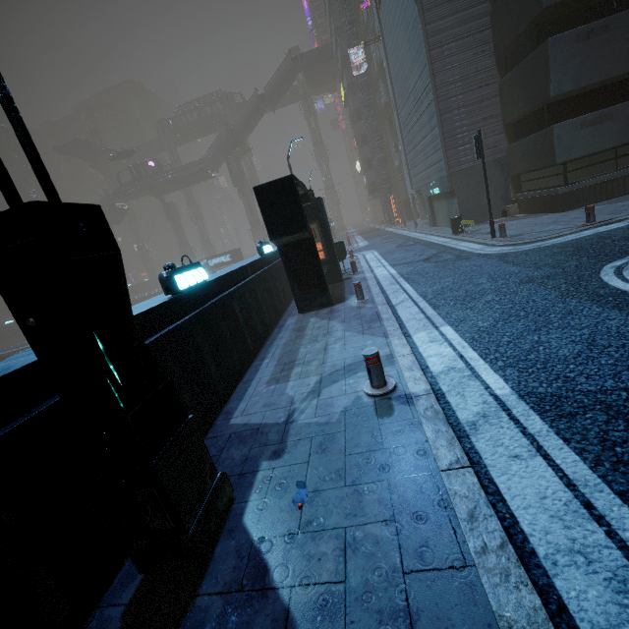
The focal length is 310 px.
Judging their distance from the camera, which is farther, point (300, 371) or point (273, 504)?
point (300, 371)

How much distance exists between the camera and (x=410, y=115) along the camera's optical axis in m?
21.2

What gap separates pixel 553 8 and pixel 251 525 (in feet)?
61.9

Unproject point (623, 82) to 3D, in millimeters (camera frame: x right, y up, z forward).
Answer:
(12876, 9683, 13102)

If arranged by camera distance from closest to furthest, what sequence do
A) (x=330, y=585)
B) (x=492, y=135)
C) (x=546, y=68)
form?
(x=330, y=585) < (x=546, y=68) < (x=492, y=135)

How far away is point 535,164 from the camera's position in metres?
14.4

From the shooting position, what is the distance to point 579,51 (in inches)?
468

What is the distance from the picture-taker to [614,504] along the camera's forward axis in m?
2.21

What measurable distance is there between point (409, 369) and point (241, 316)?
390cm

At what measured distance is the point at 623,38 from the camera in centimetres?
1165

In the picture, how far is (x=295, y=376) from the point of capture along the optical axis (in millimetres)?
5684

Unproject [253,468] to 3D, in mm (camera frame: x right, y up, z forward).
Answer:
(-716, -1793, 3666)

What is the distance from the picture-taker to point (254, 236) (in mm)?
61562

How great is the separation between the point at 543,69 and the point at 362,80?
27.6m

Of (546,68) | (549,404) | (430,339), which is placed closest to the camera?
(549,404)

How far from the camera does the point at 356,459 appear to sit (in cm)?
333

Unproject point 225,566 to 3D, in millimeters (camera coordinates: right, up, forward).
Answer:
(-737, -2090, 2607)

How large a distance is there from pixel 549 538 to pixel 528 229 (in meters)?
12.9

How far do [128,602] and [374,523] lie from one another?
210 cm

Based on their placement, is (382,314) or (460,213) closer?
(382,314)

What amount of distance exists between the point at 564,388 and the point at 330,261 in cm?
994

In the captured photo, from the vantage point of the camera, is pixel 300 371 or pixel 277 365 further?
pixel 277 365

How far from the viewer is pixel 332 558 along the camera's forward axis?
2418mm
